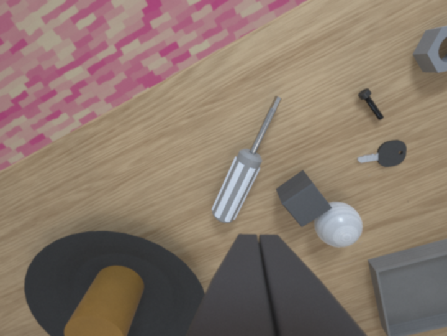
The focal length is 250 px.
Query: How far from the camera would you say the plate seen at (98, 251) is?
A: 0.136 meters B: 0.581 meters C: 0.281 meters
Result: C
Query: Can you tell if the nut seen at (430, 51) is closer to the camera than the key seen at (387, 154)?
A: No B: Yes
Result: B
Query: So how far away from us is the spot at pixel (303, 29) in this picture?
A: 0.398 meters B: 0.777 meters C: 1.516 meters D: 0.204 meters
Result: D
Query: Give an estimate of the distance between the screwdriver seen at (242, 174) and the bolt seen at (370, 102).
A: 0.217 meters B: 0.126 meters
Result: B
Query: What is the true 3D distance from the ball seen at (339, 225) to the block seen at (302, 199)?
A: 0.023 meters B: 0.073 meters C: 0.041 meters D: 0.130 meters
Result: C
